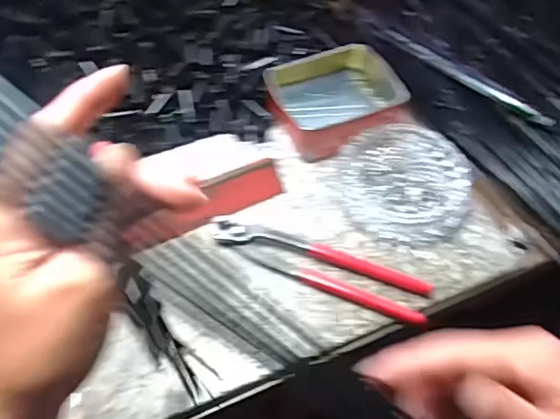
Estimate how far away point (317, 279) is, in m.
0.432
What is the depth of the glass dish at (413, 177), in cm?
47.9
